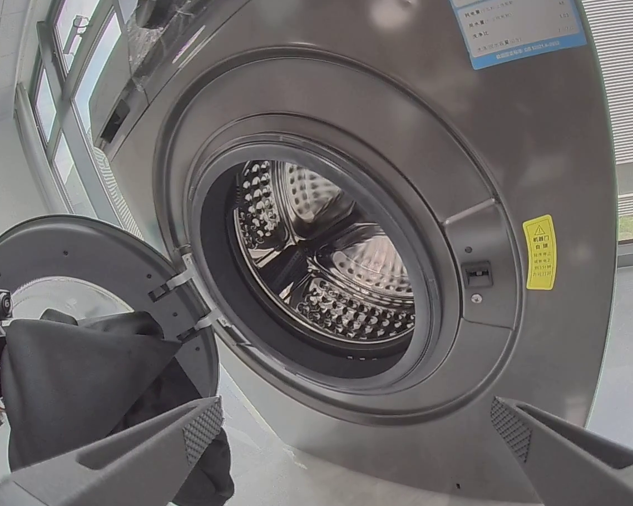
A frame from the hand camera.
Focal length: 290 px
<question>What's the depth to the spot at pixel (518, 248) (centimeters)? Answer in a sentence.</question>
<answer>The range from the camera to the spot at pixel (518, 248) is 17 cm.</answer>
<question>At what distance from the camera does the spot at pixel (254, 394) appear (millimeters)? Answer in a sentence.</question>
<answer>From the lens, the spot at pixel (254, 394) is about 552 mm away.</answer>
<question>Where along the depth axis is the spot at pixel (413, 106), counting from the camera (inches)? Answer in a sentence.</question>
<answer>The distance between the lens and the spot at pixel (413, 106) is 7 in.</answer>
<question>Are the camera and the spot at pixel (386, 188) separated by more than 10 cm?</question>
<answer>Yes</answer>
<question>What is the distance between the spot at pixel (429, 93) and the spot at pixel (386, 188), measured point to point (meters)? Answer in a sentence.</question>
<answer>The direct distance between the spot at pixel (429, 93) and the spot at pixel (386, 188) works out to 0.08 m.</answer>
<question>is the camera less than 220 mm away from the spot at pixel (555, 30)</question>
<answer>Yes</answer>
